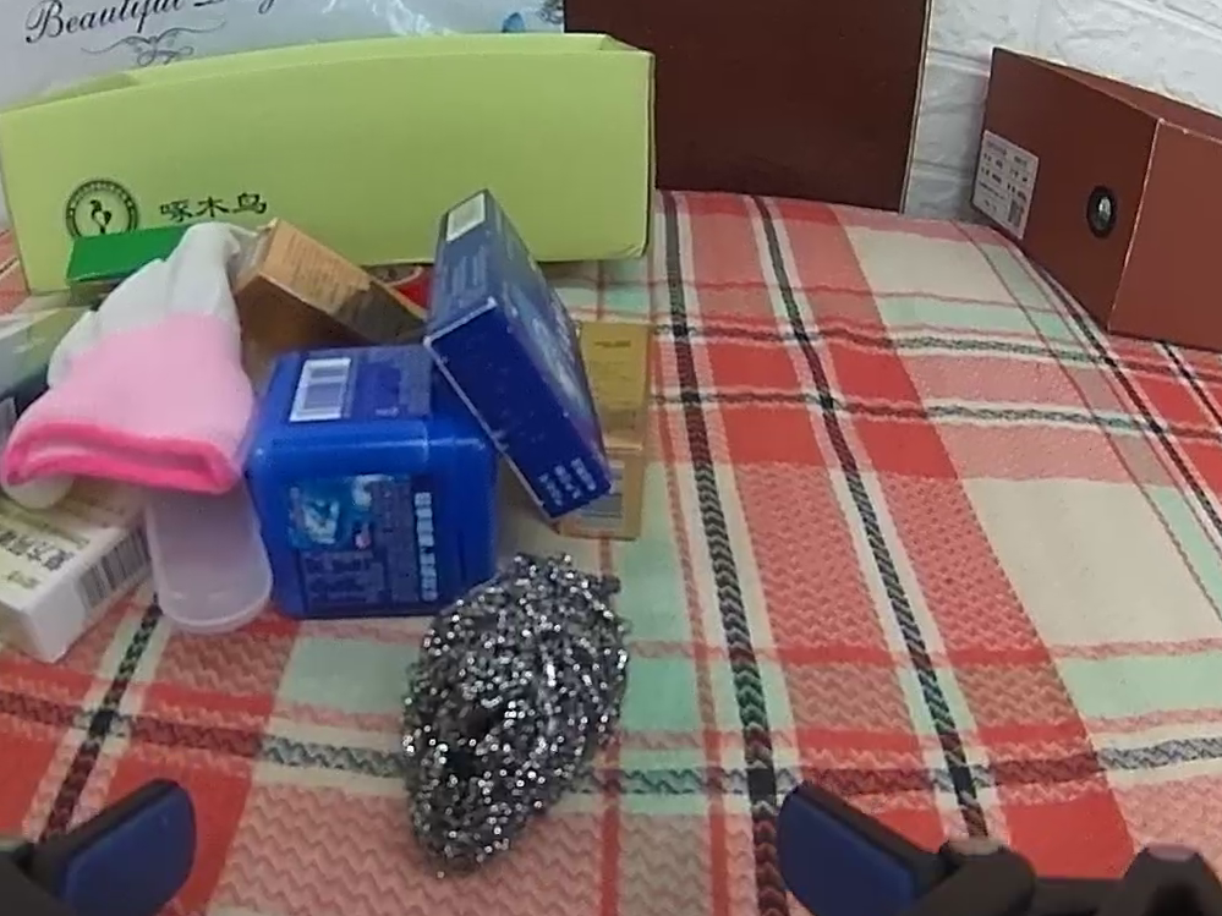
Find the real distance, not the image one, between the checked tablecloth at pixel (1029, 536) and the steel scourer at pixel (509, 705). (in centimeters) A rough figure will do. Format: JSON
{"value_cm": 20}

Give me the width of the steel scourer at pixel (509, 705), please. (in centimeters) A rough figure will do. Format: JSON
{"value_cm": 4}

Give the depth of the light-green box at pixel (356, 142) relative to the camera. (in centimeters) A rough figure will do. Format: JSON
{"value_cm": 33}

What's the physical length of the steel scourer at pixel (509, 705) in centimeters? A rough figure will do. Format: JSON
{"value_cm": 6}

